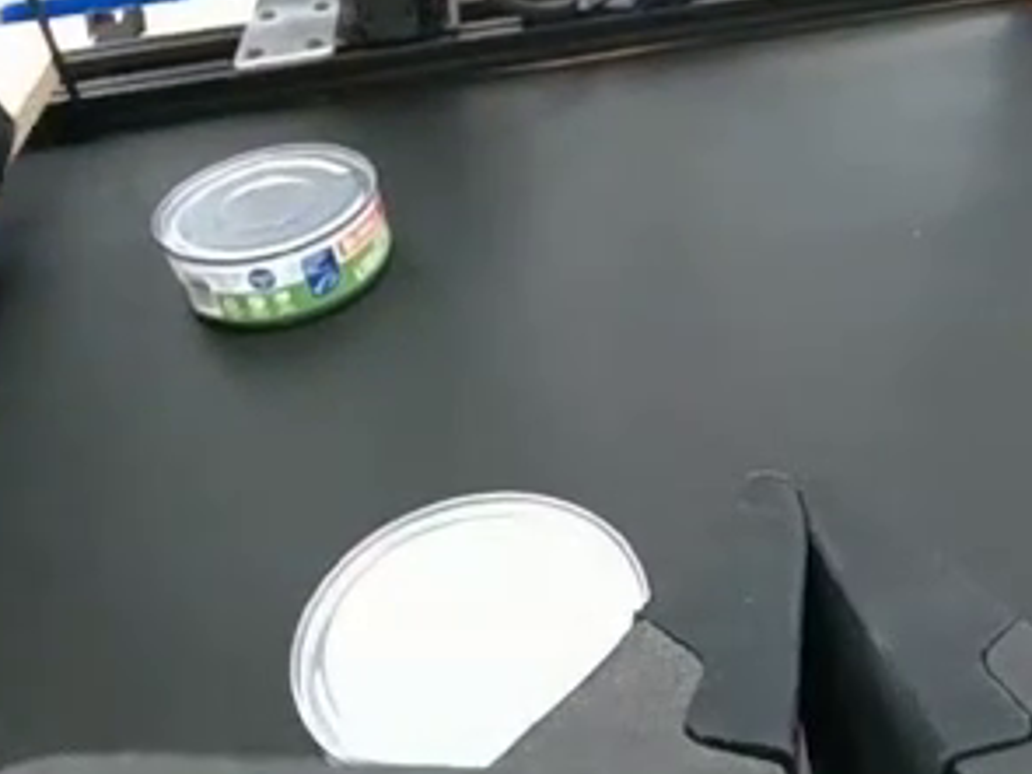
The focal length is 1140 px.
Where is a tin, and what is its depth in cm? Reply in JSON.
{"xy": [274, 236], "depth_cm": 42.2}
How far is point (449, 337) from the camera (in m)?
0.417
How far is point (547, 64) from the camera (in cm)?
59.6
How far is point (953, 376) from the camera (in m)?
0.375
